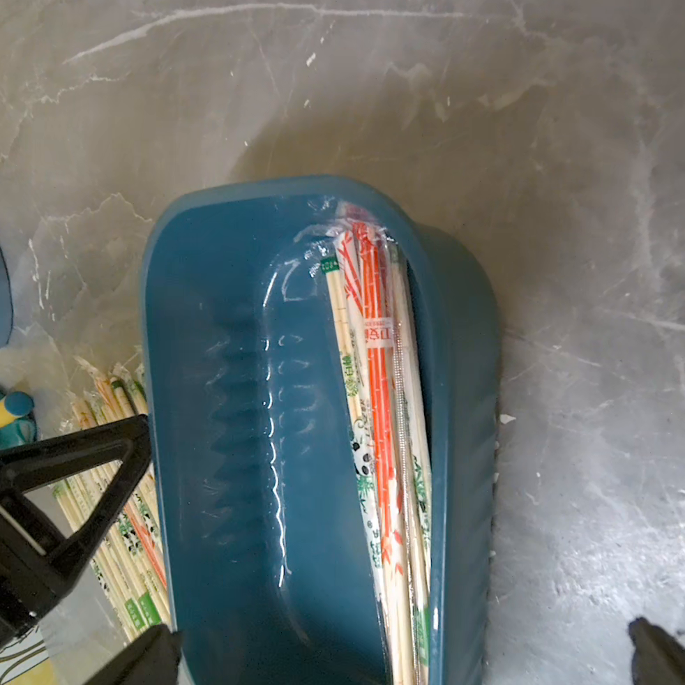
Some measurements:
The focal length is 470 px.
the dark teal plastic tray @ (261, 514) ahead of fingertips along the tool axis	14.8 centimeters
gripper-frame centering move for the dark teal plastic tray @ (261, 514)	left 7.4 centimeters and down 9.8 centimeters
